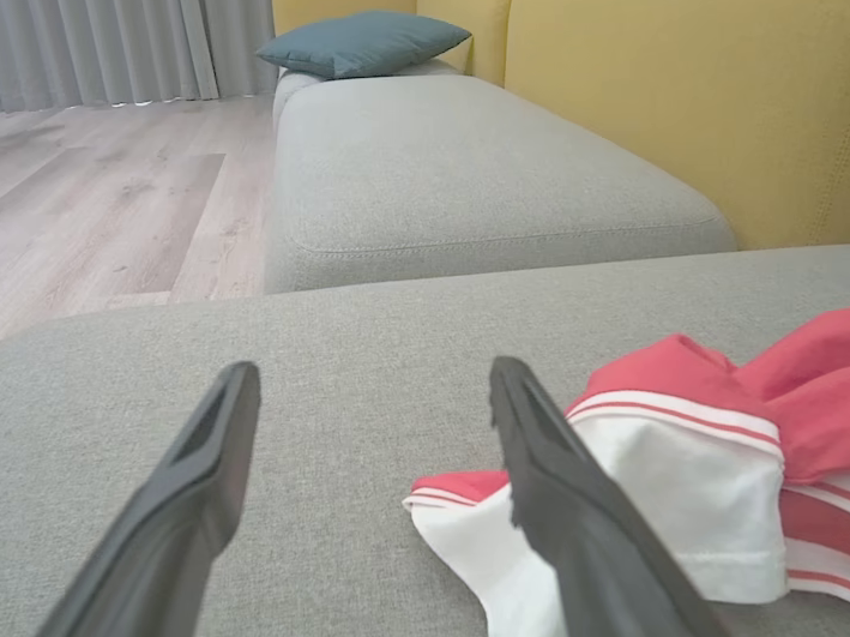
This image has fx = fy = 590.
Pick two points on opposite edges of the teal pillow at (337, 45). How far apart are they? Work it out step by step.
True size ≈ 65.1 cm
Edges: (258, 52), (468, 36)
Apparent size = √((468 − 258)² + (52 − 36)²) = 211 px
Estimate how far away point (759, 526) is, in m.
0.203
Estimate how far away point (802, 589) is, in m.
0.219
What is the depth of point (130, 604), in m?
0.061
